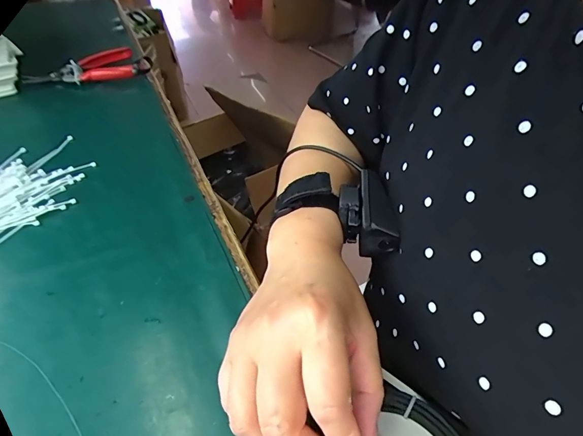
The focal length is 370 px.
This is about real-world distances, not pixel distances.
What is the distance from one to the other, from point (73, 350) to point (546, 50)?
13.38 inches

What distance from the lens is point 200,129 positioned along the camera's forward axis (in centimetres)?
137.8

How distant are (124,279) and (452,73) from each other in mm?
287

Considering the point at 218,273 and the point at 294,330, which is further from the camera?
the point at 218,273

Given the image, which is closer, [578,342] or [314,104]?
[578,342]

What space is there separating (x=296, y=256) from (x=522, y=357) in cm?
12.9

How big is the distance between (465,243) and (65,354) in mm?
276

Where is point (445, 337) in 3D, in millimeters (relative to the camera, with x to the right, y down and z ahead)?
(84, 66, 203)

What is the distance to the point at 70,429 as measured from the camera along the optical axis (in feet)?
0.760

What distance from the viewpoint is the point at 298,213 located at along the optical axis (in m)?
0.273

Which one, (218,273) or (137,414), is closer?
(137,414)

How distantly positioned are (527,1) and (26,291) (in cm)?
39.3

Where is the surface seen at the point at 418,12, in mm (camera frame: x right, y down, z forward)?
(88, -142, 257)

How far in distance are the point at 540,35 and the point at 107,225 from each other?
35.3 centimetres

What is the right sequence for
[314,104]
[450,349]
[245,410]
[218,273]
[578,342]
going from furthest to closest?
1. [314,104]
2. [218,273]
3. [450,349]
4. [245,410]
5. [578,342]

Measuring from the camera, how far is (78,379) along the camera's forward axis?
253 mm

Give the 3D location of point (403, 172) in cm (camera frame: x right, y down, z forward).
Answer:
(7.8, -3.2, 25.7)

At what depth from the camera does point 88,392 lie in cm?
24.8

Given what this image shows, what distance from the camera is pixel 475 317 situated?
0.186 metres

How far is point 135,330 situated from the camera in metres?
0.278

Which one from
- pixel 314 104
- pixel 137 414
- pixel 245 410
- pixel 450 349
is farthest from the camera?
pixel 314 104

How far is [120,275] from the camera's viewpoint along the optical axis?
0.310m

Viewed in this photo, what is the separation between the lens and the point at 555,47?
0.169 metres
